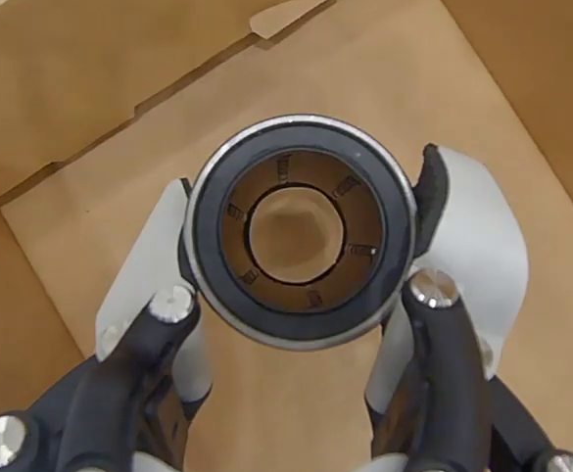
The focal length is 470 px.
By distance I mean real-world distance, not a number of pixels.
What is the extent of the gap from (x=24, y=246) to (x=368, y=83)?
15.8 centimetres

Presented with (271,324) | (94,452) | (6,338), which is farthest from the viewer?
(6,338)

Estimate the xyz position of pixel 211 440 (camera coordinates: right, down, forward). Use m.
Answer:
(-0.032, 0.083, 0.199)

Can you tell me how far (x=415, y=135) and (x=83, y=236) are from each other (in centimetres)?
14.2

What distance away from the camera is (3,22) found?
4.82 inches

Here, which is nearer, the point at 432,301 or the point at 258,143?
the point at 432,301

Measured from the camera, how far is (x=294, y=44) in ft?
0.590

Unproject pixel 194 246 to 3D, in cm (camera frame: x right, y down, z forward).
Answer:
(-2.2, 0.2, 11.0)

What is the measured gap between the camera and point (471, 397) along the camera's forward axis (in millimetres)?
74

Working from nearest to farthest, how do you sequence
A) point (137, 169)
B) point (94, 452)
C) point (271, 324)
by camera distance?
point (94, 452) → point (271, 324) → point (137, 169)

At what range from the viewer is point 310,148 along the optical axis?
111 millimetres

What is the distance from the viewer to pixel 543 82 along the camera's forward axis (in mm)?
151

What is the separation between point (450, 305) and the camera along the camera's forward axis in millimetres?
86

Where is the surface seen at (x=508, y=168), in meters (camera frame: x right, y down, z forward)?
(0.087, -0.026, 0.181)

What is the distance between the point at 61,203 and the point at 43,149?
0.092 feet

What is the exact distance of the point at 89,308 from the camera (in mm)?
198

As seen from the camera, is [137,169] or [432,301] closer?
[432,301]

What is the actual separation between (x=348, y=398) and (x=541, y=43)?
0.482 feet

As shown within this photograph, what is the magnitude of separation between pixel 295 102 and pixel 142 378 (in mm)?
130

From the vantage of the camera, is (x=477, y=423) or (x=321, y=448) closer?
(x=477, y=423)

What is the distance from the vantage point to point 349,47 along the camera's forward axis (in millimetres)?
179

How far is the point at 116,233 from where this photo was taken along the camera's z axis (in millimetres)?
193

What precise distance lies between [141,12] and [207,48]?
0.103 ft
